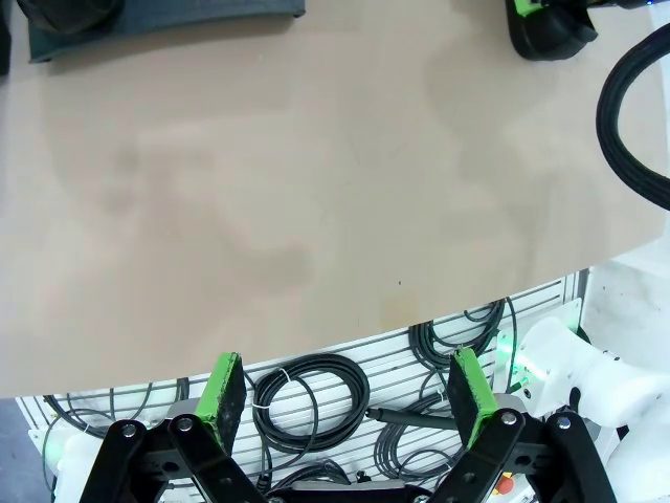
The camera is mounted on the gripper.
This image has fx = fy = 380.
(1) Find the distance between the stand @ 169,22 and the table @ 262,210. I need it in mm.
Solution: Around 174 millimetres, point to point.
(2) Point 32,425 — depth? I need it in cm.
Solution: Roughly 42.1 centimetres.
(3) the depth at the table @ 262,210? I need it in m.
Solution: I'd estimate 0.322 metres.
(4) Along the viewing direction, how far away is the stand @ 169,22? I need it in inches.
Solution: Depth: 8.4 inches.
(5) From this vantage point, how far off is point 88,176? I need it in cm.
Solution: It's roughly 27.2 centimetres from the lens.
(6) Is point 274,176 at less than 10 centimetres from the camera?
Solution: no
